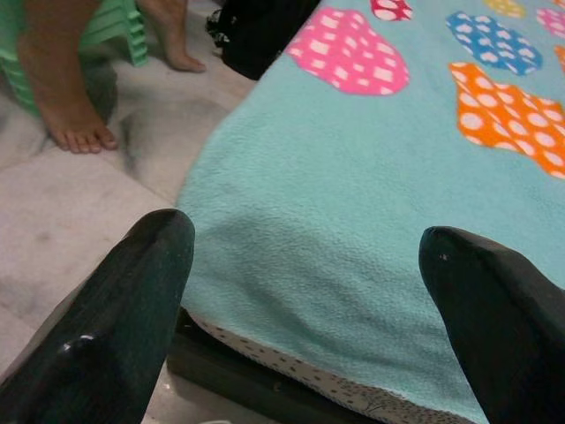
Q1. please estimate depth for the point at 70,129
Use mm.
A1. 698

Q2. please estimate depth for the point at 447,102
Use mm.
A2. 321

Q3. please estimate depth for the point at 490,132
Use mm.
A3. 303

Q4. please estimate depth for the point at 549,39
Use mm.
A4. 497

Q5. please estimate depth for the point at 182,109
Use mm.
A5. 837

